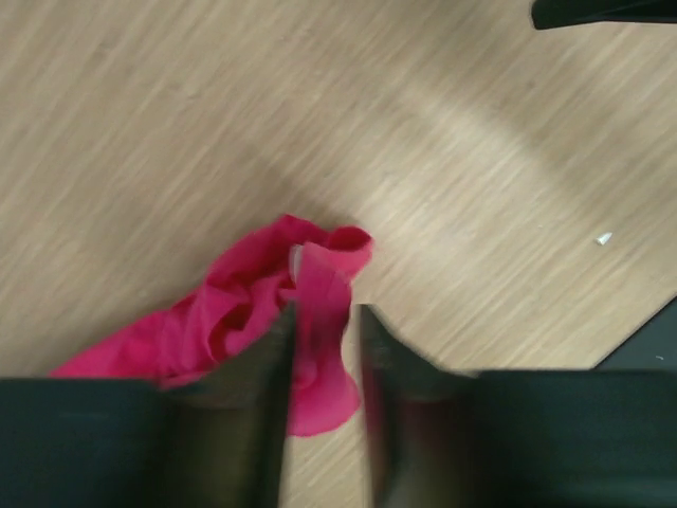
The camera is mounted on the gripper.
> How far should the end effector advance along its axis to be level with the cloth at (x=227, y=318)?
10.8 cm
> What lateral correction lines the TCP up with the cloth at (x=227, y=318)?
9.2 cm to the left
